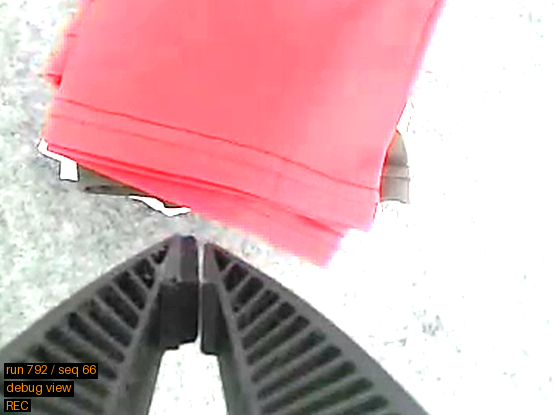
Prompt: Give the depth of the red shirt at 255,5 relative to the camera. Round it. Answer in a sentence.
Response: The depth of the red shirt at 255,5 is 28 centimeters.

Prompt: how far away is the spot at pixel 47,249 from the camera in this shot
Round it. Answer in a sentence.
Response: In camera coordinates, the spot at pixel 47,249 has a depth of 31 centimeters.

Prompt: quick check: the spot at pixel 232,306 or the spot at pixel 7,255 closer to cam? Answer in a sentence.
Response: Comparing how far the spot at pixel 232,306 and the spot at pixel 7,255 are from the camera, the nearer is the spot at pixel 232,306.

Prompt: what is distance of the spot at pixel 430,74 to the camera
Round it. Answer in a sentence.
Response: The camera depth at the spot at pixel 430,74 is 39 centimeters.

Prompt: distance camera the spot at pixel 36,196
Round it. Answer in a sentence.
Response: The spot at pixel 36,196 lies at roughly 30 centimeters from the camera.

